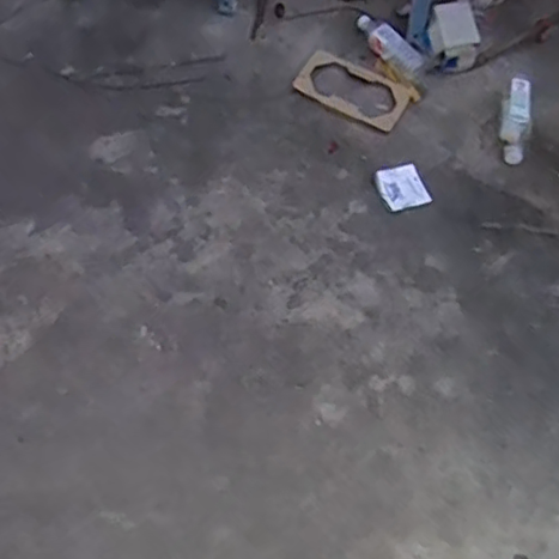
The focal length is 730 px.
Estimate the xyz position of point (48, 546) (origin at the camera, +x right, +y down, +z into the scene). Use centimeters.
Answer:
(-41.4, 47.8, 129.2)

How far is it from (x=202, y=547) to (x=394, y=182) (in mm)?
899

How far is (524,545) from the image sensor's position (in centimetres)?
129.3

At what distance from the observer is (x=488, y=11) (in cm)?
187.5

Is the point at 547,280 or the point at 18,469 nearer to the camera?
the point at 18,469

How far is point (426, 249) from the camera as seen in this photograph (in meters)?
1.61

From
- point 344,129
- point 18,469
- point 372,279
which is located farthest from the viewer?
point 344,129

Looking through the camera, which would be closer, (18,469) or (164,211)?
(18,469)

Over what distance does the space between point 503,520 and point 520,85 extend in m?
1.01

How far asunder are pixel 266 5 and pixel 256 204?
0.60m

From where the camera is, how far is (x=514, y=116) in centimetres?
170.7

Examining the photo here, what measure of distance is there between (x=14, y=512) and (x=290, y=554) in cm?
50.5

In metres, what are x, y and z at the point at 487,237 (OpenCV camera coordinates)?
(0.469, -0.094, 1.631)

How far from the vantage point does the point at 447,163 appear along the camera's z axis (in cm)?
171.1

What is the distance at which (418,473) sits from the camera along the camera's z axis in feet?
4.40

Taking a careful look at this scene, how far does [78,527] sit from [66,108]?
94.8 centimetres

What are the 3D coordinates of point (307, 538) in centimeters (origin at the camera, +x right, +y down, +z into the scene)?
(5.0, 46.7, 129.2)

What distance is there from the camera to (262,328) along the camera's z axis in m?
1.50

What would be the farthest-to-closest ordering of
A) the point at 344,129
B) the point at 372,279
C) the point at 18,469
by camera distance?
the point at 344,129, the point at 372,279, the point at 18,469

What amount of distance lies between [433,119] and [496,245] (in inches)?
13.96

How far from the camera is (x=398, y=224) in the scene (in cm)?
164.0

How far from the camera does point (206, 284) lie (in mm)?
1555

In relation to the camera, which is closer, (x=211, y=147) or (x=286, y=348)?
(x=286, y=348)
